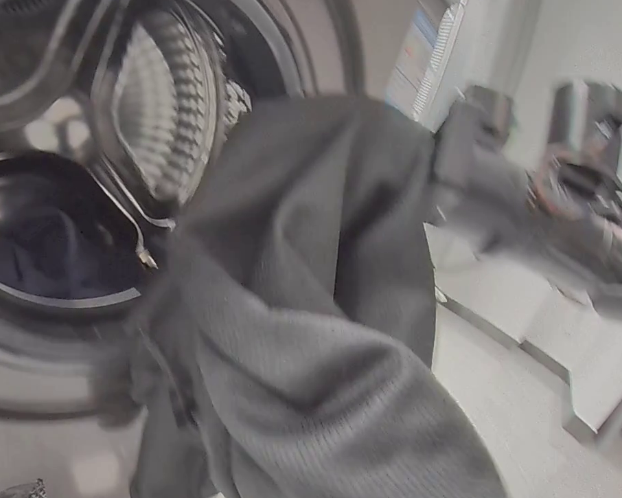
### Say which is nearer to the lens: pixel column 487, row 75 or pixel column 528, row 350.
pixel column 487, row 75

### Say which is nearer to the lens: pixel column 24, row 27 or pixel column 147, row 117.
pixel column 24, row 27

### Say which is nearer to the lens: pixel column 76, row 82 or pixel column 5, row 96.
pixel column 5, row 96

